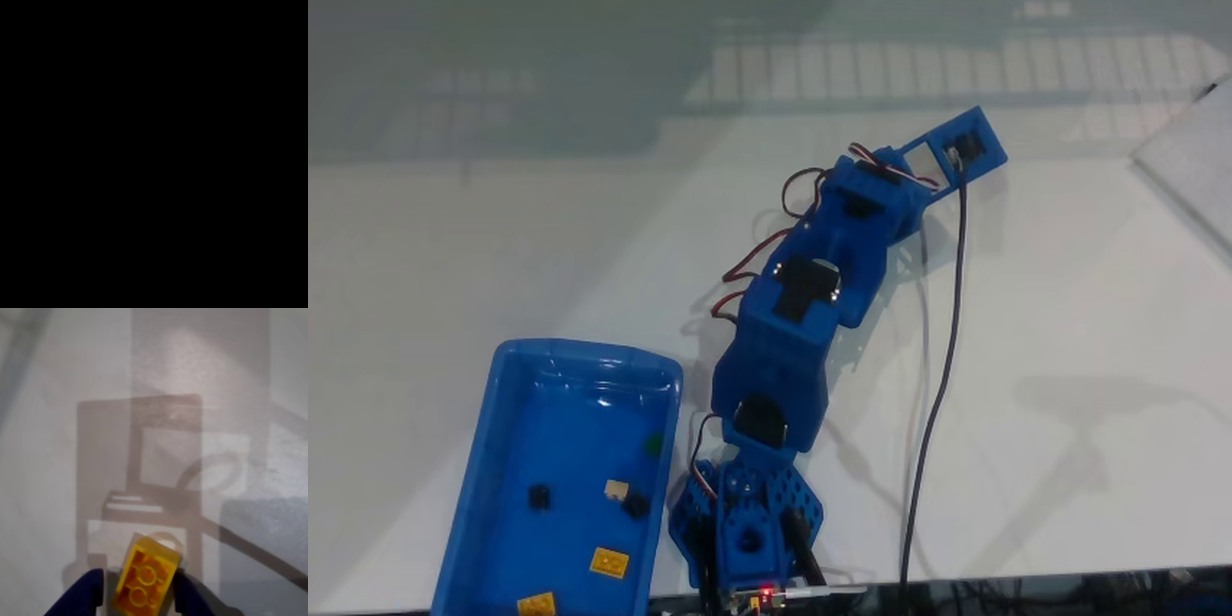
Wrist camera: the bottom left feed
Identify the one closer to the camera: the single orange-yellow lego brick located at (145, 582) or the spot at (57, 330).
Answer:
Going with the single orange-yellow lego brick located at (145, 582).
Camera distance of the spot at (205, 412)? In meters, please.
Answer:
It's roughly 0.08 meters from the lens.
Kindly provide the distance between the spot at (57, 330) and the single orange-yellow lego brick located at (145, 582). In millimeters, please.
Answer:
Roughly 102 millimeters in a straight line.
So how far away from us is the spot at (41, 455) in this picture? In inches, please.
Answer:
4 inches or so.
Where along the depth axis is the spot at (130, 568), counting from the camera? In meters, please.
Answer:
The depth is 0.08 meters.
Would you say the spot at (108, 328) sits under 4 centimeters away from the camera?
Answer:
Nope.
